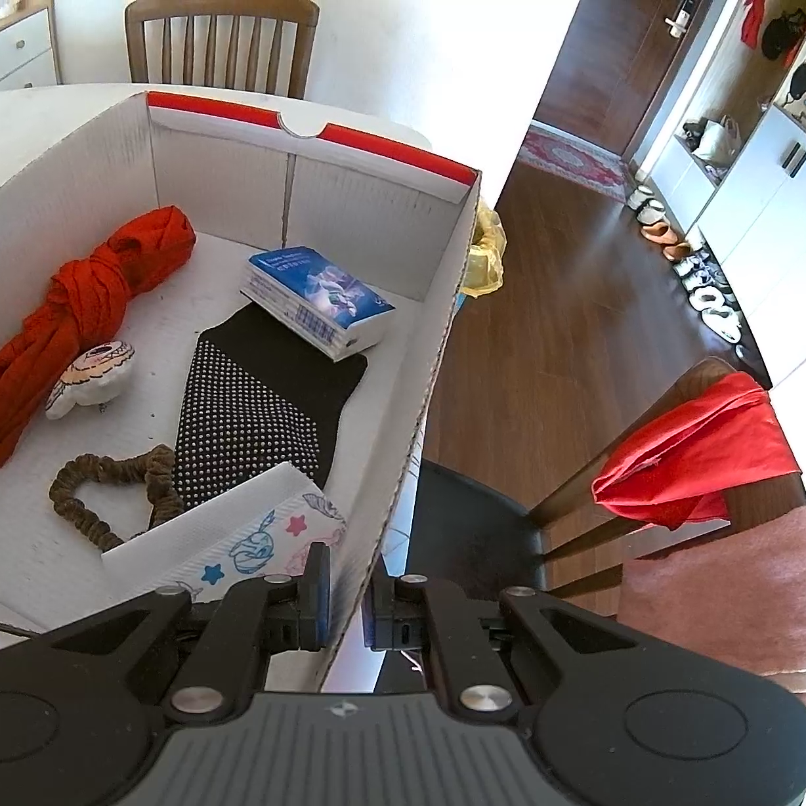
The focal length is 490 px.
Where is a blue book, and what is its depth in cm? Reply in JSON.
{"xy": [321, 299], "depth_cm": 24.0}
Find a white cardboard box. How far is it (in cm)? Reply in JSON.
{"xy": [413, 421], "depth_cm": 14.5}
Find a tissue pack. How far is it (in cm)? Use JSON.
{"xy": [243, 532], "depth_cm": 17.8}
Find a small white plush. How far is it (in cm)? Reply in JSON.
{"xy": [95, 381], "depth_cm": 21.0}
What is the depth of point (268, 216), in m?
0.280
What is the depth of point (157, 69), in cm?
85.5
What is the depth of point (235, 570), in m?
0.178
